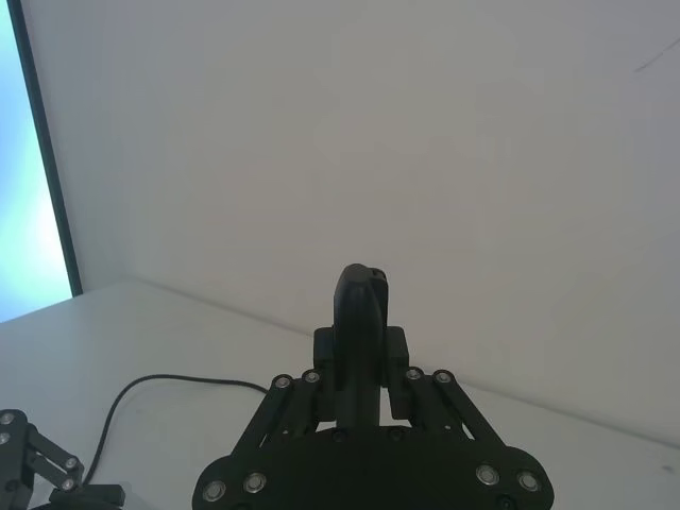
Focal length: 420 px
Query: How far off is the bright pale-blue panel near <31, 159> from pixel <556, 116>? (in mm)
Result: approximately 835 mm
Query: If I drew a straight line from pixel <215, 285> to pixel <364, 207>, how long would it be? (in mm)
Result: approximately 326 mm
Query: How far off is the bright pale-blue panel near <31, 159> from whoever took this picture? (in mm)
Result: approximately 739 mm
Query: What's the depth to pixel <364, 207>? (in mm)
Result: approximately 518 mm
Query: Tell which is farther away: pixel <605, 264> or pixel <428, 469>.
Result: pixel <605, 264>
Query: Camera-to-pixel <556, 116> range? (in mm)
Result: approximately 387 mm
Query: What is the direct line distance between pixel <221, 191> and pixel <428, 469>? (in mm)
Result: approximately 577 mm
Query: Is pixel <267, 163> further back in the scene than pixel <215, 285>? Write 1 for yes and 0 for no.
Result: 0
